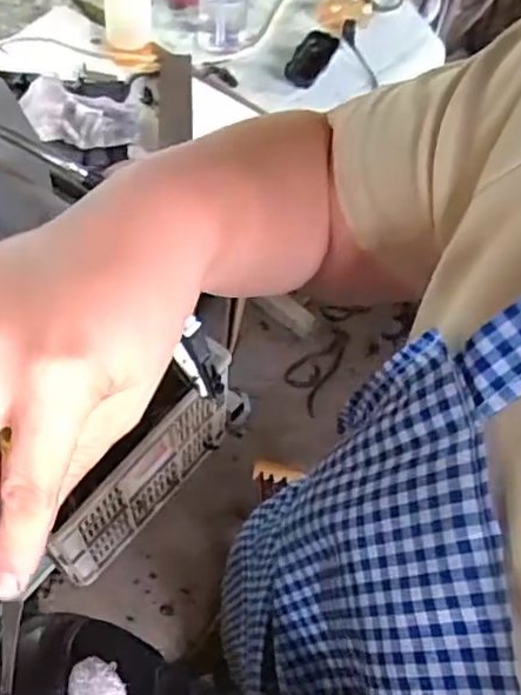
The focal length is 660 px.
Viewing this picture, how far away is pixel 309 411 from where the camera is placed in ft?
5.828

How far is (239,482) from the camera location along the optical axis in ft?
5.349

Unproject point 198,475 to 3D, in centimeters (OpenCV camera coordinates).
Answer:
(-16.0, 33.0, 159.7)

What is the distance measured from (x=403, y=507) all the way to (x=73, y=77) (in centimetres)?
103.3

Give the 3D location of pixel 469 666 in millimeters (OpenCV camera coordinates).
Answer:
(73, 114, 233)

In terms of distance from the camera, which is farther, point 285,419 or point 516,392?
point 285,419

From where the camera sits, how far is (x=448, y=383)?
0.265 metres

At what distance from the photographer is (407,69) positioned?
119.6 cm

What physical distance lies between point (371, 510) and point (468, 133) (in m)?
0.153

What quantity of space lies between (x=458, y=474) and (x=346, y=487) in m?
0.058

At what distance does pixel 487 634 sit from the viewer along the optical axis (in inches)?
9.07

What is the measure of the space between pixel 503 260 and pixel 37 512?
187 millimetres

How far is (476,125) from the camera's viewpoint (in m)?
0.285

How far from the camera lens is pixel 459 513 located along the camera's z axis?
0.803ft

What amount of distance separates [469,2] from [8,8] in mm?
1198

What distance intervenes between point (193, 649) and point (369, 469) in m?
1.216

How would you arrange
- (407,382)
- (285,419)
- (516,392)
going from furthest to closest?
1. (285,419)
2. (407,382)
3. (516,392)

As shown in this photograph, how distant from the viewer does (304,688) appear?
1.110 ft

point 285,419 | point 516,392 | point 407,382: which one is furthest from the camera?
point 285,419

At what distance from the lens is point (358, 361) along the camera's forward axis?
1.828 m

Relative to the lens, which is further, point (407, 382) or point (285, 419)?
point (285, 419)

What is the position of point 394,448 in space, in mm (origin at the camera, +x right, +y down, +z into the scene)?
(54, 45, 283)
